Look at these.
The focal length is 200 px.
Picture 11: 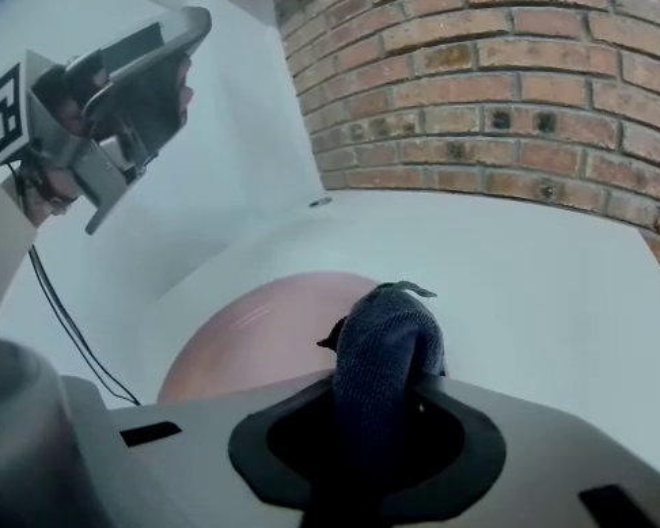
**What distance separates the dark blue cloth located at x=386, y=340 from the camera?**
80 millimeters

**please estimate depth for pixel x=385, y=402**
71 millimeters

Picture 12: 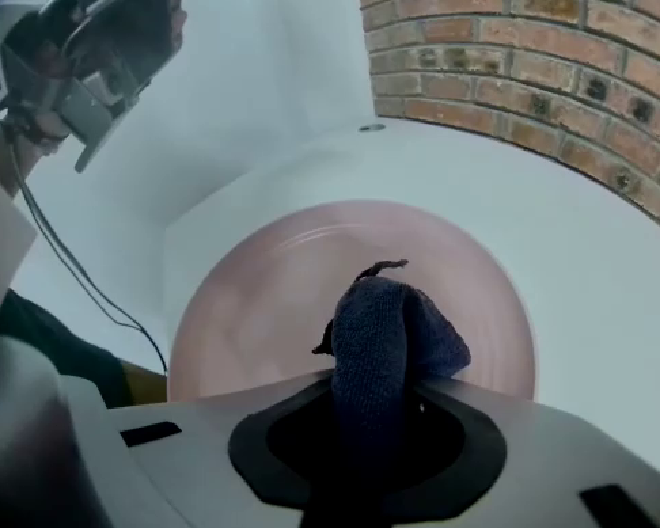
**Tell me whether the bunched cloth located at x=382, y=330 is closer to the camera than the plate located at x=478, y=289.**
yes

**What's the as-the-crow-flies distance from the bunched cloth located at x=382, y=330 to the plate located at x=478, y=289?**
97 millimeters

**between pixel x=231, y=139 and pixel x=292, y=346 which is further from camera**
pixel x=231, y=139

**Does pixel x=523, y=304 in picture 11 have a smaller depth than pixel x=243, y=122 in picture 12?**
yes

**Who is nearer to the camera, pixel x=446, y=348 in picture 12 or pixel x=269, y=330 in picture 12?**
pixel x=446, y=348 in picture 12

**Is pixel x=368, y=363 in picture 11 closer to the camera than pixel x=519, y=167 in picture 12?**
yes

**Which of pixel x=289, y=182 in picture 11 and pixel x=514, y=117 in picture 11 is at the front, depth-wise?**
pixel x=514, y=117 in picture 11

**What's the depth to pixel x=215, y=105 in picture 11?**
415 millimeters

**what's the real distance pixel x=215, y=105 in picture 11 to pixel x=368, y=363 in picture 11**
625 millimeters

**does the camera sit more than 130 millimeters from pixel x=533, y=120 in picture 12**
yes

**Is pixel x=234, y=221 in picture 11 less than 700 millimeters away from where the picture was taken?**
yes

